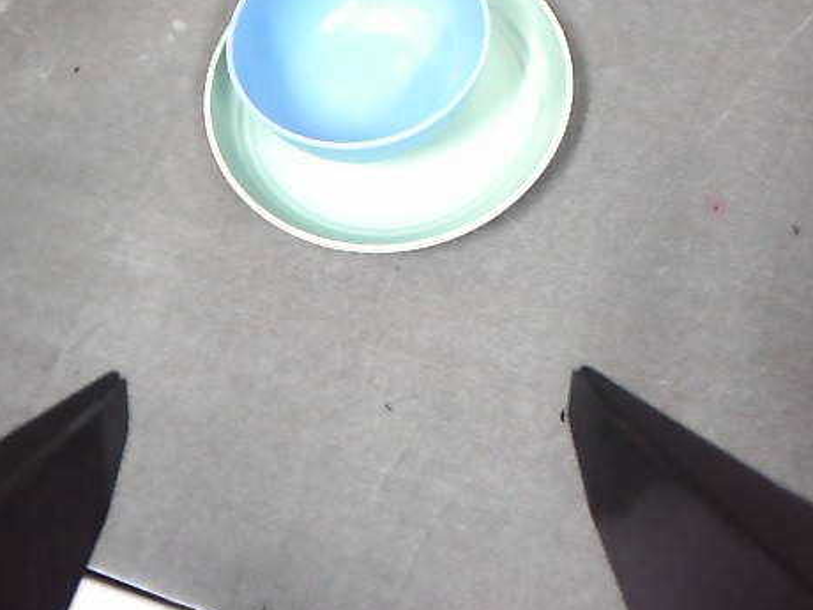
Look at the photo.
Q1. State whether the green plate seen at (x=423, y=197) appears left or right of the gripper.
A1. right

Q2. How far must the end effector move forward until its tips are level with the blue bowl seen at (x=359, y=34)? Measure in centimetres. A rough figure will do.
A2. 38

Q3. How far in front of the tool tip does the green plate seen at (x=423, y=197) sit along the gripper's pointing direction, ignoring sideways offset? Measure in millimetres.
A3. 291

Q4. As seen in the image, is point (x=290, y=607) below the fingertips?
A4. yes

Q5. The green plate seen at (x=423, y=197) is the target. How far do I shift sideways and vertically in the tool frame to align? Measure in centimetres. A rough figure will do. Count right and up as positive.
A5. (4, -8)

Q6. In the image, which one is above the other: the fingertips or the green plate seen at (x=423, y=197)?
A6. the green plate seen at (x=423, y=197)

